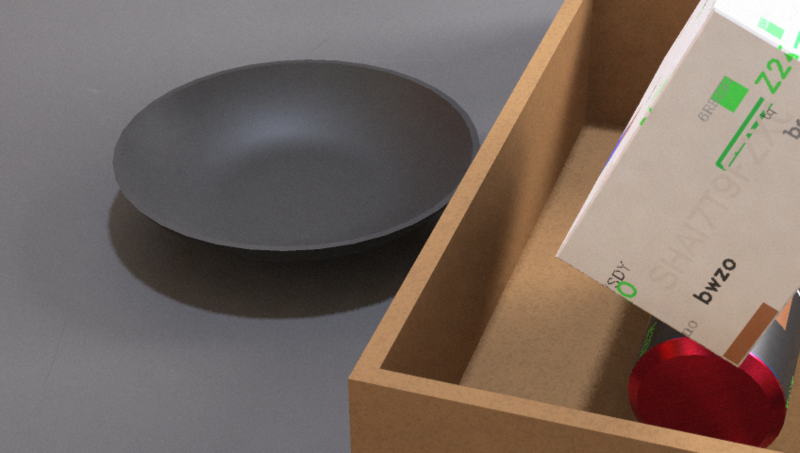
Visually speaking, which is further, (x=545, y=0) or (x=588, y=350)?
(x=545, y=0)

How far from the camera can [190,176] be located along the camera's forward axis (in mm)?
700

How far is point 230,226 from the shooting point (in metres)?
0.673

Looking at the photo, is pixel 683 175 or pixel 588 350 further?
pixel 588 350

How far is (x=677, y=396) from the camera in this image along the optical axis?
533 millimetres

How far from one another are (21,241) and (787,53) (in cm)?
35.9

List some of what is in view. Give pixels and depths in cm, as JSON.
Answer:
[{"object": "bowl", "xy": [295, 159], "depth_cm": 71.7}]

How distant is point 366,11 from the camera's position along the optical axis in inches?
33.38

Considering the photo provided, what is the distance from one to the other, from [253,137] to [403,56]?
0.114 meters

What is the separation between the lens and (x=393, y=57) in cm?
80.5

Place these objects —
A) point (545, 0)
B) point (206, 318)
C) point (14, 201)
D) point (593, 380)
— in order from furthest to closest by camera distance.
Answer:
point (545, 0) > point (14, 201) > point (206, 318) > point (593, 380)

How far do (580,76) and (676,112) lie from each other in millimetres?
257

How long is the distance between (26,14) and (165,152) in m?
0.195

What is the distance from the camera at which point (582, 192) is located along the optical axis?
2.274 feet

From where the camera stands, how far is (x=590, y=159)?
715 millimetres

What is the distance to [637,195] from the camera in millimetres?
474

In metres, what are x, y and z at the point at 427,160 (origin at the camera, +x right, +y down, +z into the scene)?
(0.012, -0.029, 0.699)

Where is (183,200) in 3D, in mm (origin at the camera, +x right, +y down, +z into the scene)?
(-93, -11, 684)
